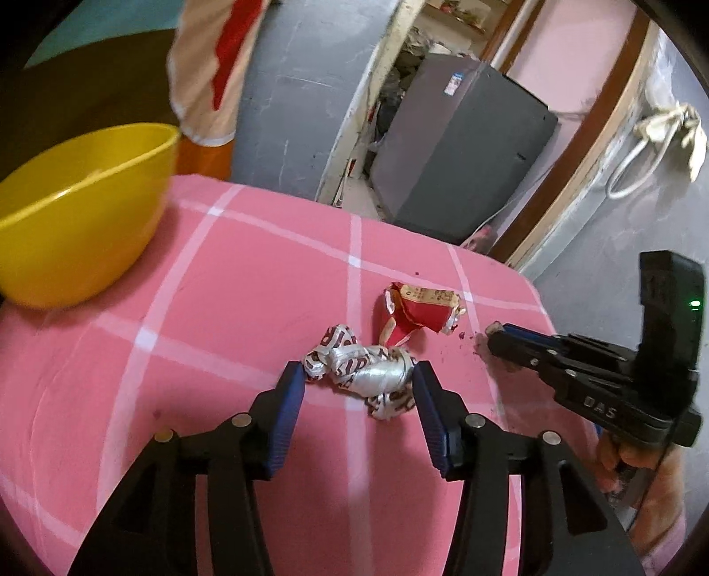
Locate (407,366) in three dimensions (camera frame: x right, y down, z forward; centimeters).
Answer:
(2.4, 3.2, 12.3)

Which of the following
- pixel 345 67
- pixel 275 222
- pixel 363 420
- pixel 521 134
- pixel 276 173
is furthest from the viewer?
pixel 521 134

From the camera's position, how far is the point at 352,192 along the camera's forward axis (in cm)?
132.0

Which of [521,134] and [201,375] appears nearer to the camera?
[201,375]

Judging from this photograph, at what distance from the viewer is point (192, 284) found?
4.92 inches

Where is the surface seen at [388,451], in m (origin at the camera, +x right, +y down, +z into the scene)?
(0.016, 0.074, 0.117)

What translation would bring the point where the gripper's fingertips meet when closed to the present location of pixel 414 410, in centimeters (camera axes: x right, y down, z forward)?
(3.2, 2.6, 0.7)

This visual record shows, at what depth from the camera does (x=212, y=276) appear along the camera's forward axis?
13.4 cm

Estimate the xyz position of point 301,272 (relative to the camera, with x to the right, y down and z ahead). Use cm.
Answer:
(-3.4, -1.7, 16.7)

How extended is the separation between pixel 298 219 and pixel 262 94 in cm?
41.3

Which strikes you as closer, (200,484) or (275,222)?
(200,484)

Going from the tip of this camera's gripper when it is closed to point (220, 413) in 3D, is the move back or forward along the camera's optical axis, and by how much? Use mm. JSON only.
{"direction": "back", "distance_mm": 34}

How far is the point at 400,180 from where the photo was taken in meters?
1.079

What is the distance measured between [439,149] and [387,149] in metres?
0.421

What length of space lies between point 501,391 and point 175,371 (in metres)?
0.201

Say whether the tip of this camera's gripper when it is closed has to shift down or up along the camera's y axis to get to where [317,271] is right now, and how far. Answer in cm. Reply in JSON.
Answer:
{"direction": "up", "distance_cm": 5.2}

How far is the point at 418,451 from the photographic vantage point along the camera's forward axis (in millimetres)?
122

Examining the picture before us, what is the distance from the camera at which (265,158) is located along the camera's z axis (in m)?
0.508

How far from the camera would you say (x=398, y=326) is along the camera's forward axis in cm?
15.7

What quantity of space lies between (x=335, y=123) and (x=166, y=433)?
22.59 inches

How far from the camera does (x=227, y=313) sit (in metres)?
0.127

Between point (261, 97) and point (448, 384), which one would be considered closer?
point (448, 384)

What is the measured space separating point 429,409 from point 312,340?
74 mm

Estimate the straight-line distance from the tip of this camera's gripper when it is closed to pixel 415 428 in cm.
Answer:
4.6

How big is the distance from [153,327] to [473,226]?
1.297 meters

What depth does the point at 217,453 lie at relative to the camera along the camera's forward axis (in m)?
0.060

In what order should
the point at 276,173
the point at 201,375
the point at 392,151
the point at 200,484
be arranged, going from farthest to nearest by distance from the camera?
the point at 392,151 → the point at 276,173 → the point at 201,375 → the point at 200,484
